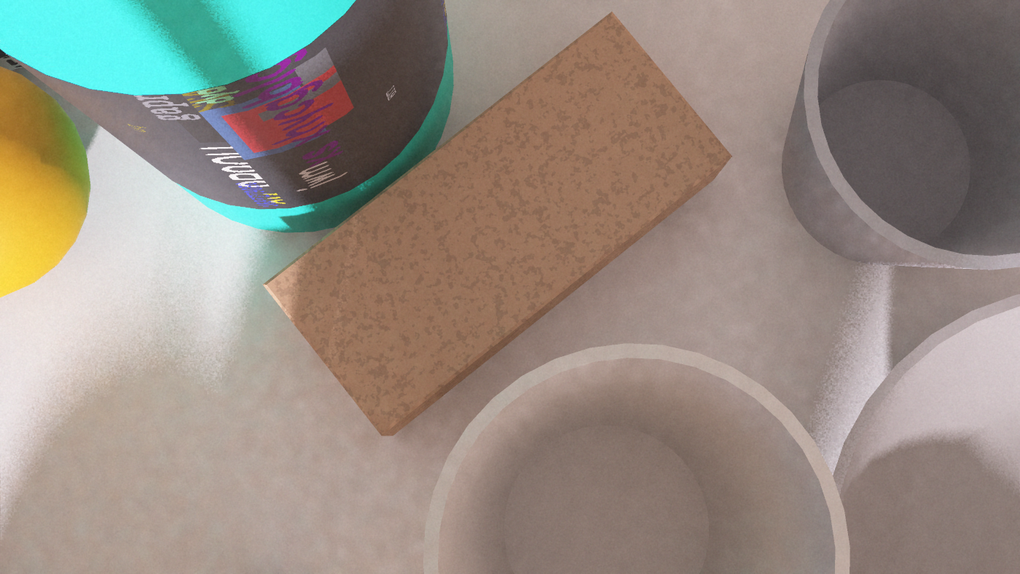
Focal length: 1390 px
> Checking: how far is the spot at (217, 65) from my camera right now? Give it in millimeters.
221 mm
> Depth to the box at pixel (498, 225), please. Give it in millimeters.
350 mm
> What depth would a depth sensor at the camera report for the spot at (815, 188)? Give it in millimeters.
325 mm
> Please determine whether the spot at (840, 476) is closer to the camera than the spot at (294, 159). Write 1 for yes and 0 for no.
0
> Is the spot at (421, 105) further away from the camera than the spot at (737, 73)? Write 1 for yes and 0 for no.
0
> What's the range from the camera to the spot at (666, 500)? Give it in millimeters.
373 mm
